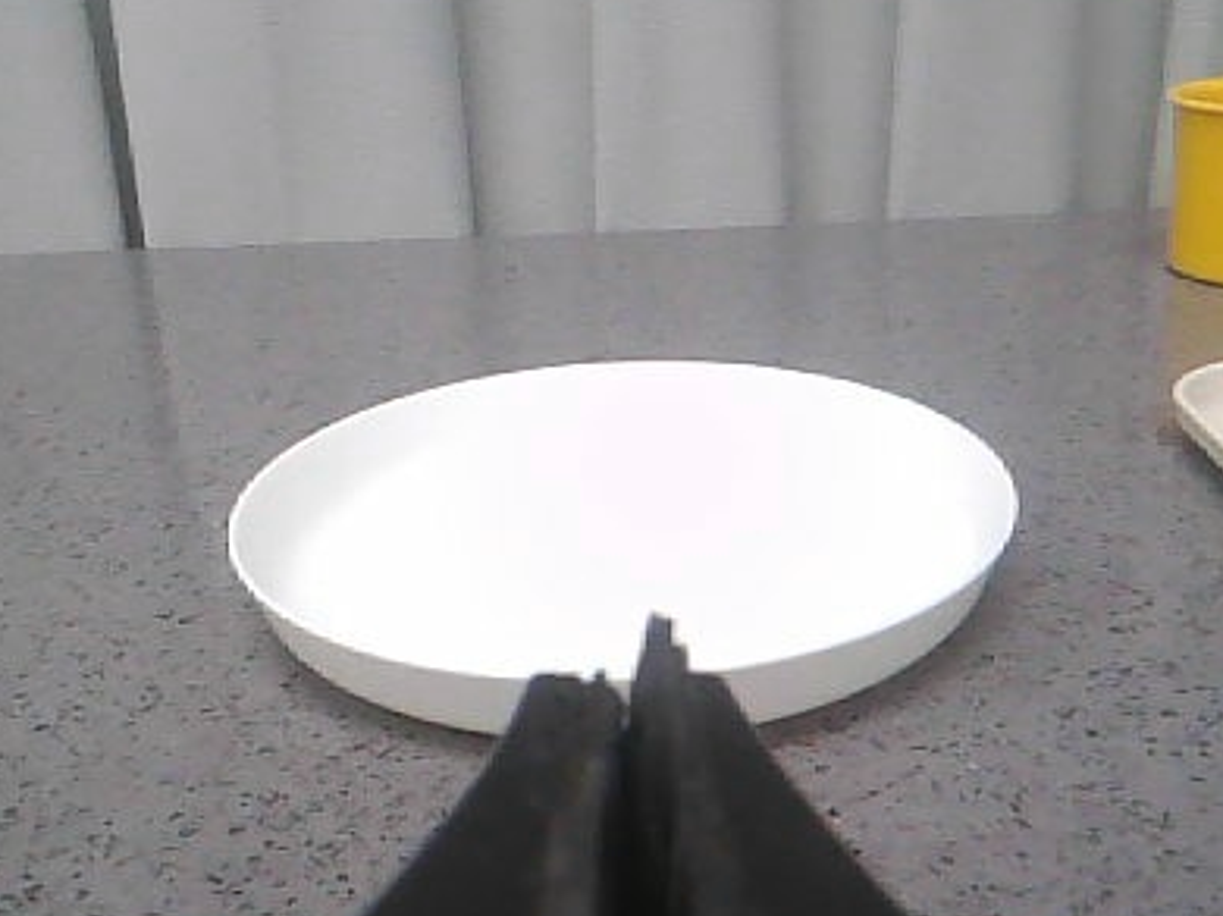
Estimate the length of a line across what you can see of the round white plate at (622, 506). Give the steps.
Real span ≈ 17.3 cm
Opposite edges: (230, 558), (1014, 531)
Apparent span = √((1014 − 230)² + (558 − 531)²) = 784 px
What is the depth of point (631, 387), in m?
0.46
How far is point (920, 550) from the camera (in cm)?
36.4
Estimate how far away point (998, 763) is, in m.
0.29
